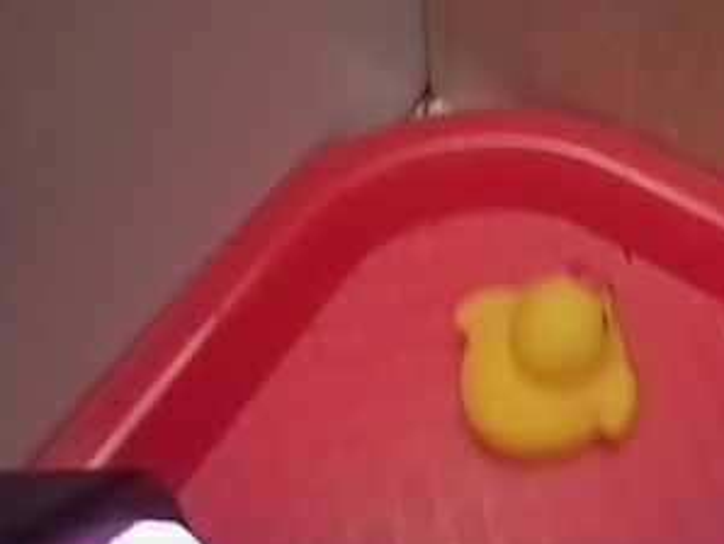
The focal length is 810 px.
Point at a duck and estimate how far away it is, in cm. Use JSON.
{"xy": [543, 365], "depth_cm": 14.3}
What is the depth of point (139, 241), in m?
0.141
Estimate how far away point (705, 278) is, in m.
0.171
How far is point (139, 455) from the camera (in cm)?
14.2
